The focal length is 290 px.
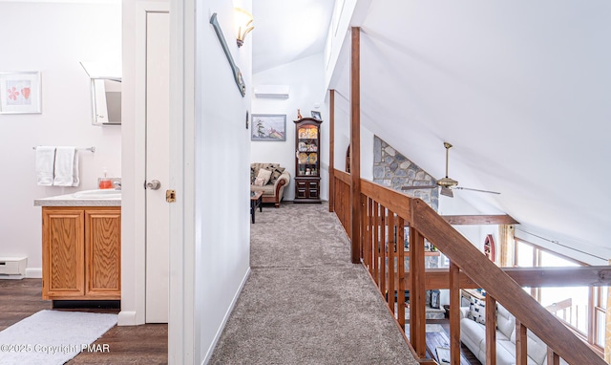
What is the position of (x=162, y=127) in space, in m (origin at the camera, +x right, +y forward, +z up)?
(-0.96, 1.97, 0.37)

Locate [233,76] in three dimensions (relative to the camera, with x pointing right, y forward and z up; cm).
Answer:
(-51, 208, 75)

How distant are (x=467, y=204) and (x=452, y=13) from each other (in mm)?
5502

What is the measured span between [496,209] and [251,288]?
496cm

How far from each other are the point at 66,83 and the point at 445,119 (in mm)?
4017

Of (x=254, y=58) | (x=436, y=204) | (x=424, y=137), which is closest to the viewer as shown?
(x=424, y=137)

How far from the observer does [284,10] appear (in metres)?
4.39

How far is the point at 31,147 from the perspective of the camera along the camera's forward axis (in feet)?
9.66

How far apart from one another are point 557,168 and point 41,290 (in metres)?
4.72

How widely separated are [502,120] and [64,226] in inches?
143

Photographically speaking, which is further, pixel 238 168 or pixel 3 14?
pixel 3 14

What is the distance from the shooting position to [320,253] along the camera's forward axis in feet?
10.3

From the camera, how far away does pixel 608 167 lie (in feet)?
6.99

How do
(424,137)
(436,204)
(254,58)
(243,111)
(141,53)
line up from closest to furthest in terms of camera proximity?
(141,53), (243,111), (424,137), (254,58), (436,204)

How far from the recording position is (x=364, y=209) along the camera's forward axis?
2.83 m

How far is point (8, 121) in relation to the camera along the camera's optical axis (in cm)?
294

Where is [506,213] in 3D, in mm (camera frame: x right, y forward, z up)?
(3549, 5152, -548)

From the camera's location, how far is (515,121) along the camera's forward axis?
2.45 meters

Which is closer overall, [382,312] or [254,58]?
[382,312]

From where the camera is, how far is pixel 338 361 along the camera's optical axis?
1.53 m

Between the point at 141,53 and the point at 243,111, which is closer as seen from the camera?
the point at 141,53

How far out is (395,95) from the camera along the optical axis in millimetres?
3732

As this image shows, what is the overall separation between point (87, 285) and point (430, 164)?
5.54m
